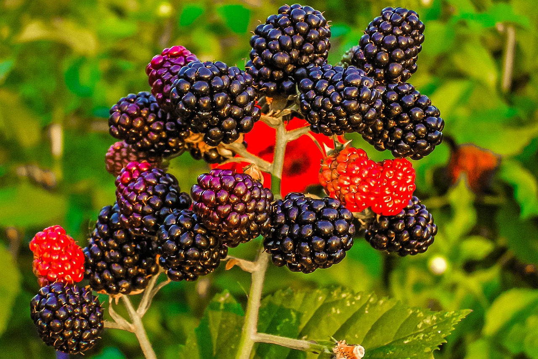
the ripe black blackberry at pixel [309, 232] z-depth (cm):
15.0
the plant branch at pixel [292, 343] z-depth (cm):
16.3
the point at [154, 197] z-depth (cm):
16.0
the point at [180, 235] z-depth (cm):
15.1
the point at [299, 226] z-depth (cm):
15.1
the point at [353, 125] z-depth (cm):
15.3
